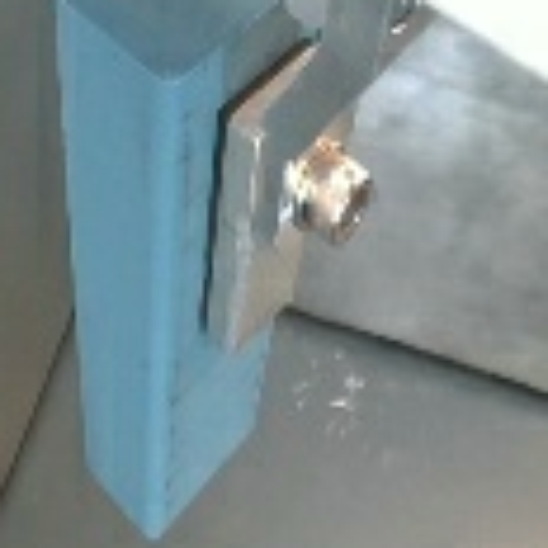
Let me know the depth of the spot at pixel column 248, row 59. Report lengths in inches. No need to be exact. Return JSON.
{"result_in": 5}

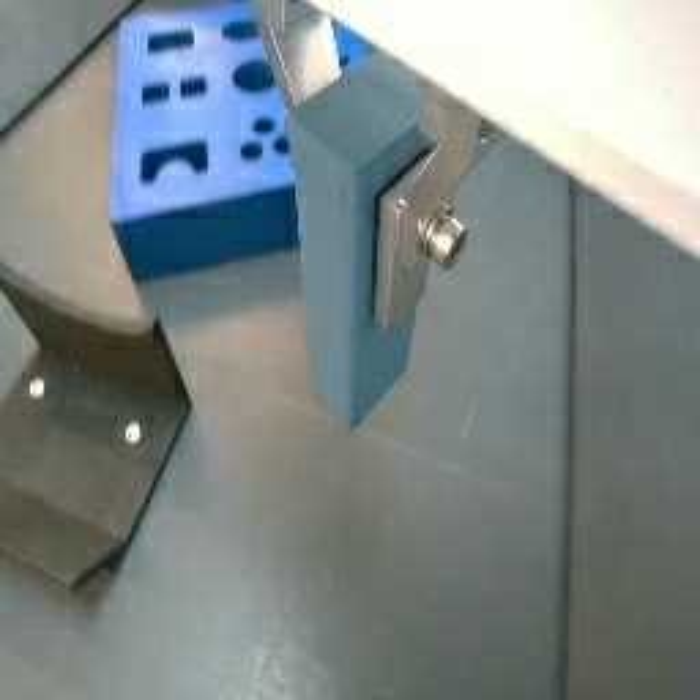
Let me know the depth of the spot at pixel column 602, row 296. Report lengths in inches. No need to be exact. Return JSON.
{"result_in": 13}

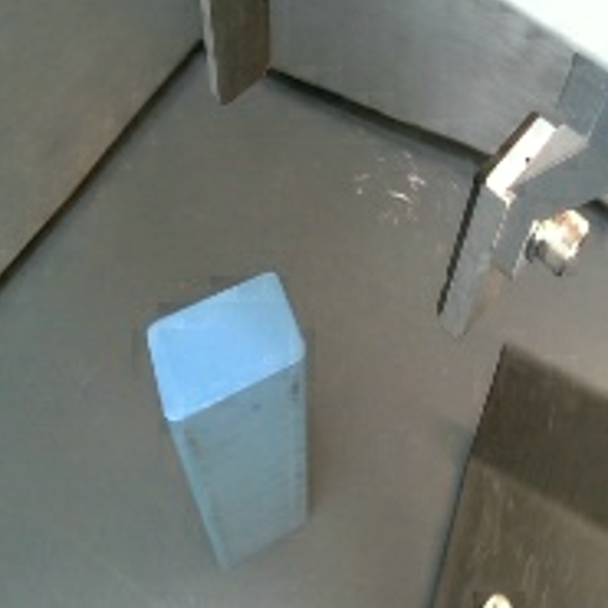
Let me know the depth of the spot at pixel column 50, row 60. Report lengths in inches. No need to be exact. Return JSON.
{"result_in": 12}

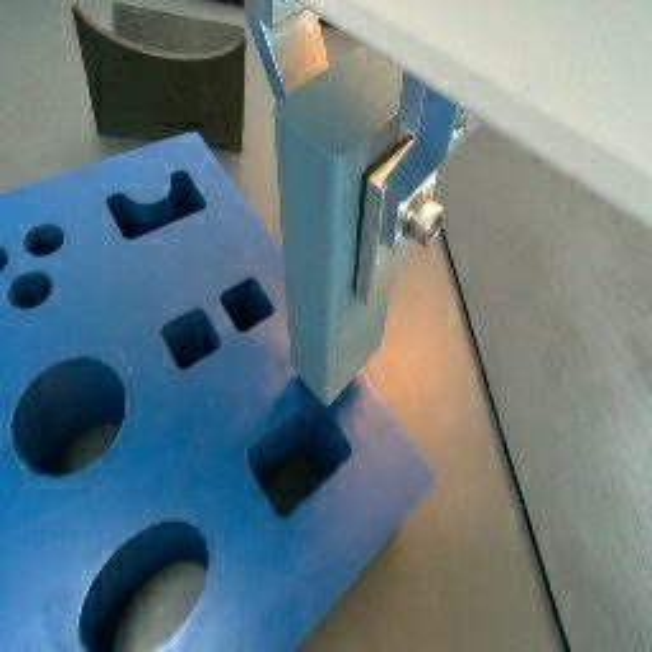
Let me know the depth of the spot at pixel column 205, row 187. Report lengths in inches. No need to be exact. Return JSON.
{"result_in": 10}

